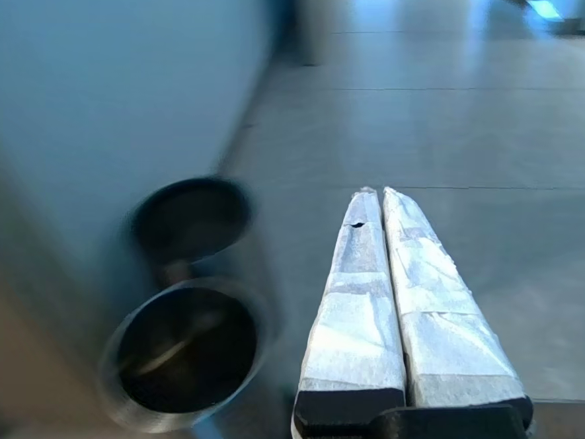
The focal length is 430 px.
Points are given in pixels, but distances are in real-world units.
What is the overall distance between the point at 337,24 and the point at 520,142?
1144mm

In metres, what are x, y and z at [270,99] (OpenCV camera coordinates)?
(-0.074, -0.443, 1.609)

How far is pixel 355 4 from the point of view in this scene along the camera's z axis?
7.185 feet

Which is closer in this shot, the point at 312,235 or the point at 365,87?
the point at 312,235

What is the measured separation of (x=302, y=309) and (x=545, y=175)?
0.80 metres

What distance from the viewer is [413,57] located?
5.662ft

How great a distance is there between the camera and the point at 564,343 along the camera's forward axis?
793 mm

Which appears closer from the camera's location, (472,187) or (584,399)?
(584,399)

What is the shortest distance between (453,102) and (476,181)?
16.96 inches

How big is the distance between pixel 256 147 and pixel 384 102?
0.49 metres

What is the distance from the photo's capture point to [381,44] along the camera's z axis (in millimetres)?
1843

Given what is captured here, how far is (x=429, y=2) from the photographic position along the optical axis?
212.5cm

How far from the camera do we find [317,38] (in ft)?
6.03

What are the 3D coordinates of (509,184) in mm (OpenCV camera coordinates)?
(610, -98, 1141)

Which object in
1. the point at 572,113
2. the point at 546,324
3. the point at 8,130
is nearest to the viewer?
the point at 8,130

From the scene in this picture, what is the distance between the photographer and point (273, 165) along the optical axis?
133.2 cm

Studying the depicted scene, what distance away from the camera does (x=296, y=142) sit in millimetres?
1410

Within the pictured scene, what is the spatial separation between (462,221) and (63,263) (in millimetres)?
876

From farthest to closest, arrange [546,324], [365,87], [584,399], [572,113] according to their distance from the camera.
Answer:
[365,87] > [572,113] > [546,324] > [584,399]

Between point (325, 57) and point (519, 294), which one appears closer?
point (519, 294)

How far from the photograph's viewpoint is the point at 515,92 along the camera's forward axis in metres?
1.47

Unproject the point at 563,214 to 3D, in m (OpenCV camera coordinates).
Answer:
(0.705, -0.013, 1.036)

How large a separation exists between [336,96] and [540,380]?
45.90 inches
